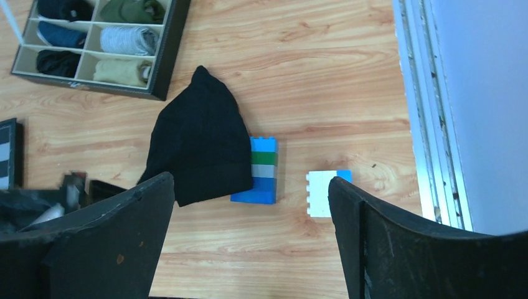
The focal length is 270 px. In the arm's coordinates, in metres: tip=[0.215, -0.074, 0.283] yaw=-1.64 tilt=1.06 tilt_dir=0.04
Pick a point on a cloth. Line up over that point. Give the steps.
Cloth: pixel (200, 146)
Where the gripper would land: (296, 189)
Error right in the picture ≈ -0.144 m
Error up in the picture ≈ 0.068 m
Picture right, in the arm's axes = (cos(yaw), sin(yaw)) = (cos(-1.64), sin(-1.64)) = (-0.069, -0.998)
Picture up, in the arm's axes = (-sin(yaw), cos(yaw)) = (0.998, -0.069)
Move = error right × picture right + error up × picture up = -0.144 × (-0.069, -0.998) + 0.068 × (0.998, -0.069) = (0.078, 0.139) m
Goal = tip + move = (0.215, -0.074) + (0.078, 0.139) = (0.293, 0.065) m
Length of the move = √(0.078² + 0.139²) = 0.159 m
Lined up already (within 0.02 m)? 0.159 ≥ 0.02, so no
